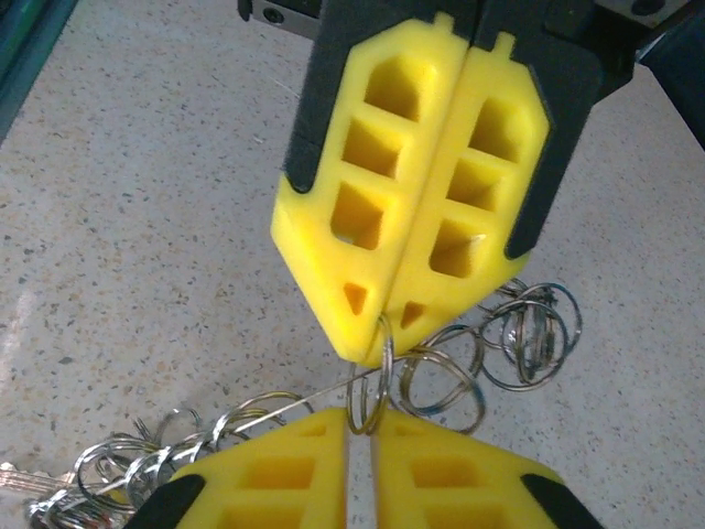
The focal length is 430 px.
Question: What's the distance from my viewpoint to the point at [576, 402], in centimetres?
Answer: 27.8

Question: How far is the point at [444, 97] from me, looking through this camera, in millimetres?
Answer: 75

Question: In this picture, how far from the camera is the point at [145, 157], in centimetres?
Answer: 26.7

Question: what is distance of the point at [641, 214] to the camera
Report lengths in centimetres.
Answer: 42.5

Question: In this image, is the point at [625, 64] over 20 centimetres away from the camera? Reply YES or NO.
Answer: NO

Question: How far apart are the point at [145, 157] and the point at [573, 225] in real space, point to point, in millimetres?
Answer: 342

